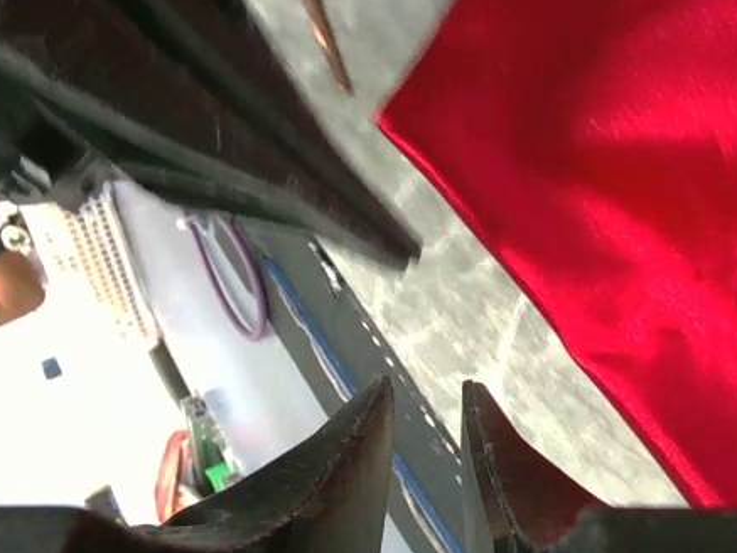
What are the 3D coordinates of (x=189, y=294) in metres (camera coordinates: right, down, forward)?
(-0.185, 0.020, 0.721)

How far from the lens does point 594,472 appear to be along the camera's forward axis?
0.224 meters

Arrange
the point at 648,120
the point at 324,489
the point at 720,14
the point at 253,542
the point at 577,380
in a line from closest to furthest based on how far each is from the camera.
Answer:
the point at 253,542
the point at 324,489
the point at 720,14
the point at 648,120
the point at 577,380

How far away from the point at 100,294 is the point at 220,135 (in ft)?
3.034

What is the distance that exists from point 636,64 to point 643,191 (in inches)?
1.22

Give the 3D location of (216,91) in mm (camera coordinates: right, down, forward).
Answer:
(-33, -41, 155)

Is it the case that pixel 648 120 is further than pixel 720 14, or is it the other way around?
pixel 648 120

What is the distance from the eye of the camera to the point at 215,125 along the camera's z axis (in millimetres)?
153

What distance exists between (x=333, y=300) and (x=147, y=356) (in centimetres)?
92.6

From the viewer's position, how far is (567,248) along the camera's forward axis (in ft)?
0.637

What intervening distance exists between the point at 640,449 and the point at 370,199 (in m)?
0.116

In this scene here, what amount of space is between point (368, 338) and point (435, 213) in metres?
0.114

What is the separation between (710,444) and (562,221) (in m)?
0.075

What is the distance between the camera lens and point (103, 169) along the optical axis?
0.198m

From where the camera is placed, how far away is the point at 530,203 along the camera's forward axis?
7.97 inches

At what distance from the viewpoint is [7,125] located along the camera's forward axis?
0.505 feet

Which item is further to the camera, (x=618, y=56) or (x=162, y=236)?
(x=162, y=236)

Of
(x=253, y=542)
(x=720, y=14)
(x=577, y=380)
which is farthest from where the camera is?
(x=577, y=380)

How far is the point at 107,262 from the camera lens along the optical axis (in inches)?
38.46

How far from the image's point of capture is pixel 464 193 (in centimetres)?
22.1

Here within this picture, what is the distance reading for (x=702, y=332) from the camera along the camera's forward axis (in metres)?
0.161

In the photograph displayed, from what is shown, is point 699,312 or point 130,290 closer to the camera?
point 699,312

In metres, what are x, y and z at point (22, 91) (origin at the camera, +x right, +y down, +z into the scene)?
(-0.072, -0.038, 0.150)
